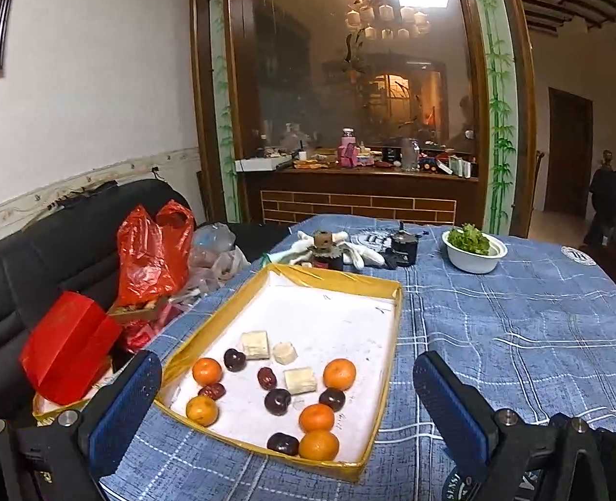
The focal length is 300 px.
In this photo, of the point at (211, 25) and the point at (455, 335), the more distant one is the point at (211, 25).
The real-world distance between the point at (217, 488) and the point at (455, 335) is approximately 35.3 centimetres.
The point at (353, 473) and the point at (100, 278) sit about 114.7 centimetres from each other.
